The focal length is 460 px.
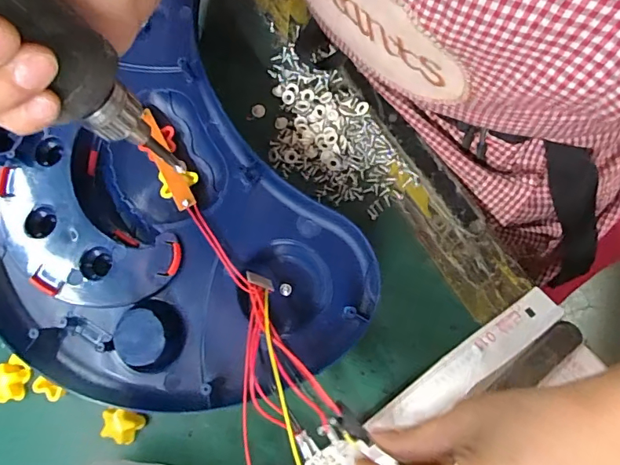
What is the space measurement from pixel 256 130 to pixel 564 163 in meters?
0.214

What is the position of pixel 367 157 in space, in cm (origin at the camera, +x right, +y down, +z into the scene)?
(4.1, -5.4, 32.7)

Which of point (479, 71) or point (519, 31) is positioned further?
point (479, 71)

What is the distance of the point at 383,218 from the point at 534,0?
0.590ft

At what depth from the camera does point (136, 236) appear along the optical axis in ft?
1.043

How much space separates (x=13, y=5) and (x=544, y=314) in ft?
0.998

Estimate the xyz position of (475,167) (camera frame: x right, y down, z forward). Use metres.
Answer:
(0.112, -0.044, 0.314)

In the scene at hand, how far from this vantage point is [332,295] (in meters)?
0.279

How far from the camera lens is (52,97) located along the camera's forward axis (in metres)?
0.165

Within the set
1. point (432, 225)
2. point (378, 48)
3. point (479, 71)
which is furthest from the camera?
point (432, 225)

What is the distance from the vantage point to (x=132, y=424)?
29.1 cm

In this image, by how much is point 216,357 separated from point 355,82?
216mm

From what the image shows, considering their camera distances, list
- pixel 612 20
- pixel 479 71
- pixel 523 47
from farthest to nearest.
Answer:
pixel 479 71, pixel 523 47, pixel 612 20

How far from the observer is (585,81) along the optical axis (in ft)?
0.569

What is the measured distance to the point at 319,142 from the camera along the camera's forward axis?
32.6 centimetres

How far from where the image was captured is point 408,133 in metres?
0.329

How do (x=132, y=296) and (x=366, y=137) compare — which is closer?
(x=132, y=296)

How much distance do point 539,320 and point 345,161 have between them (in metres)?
0.160

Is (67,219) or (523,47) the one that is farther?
(67,219)

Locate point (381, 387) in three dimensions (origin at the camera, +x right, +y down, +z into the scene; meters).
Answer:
(0.045, 0.099, 0.297)

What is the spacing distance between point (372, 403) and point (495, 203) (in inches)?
6.21

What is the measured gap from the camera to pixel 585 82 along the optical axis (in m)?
0.174

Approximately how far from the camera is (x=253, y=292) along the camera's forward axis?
0.271m
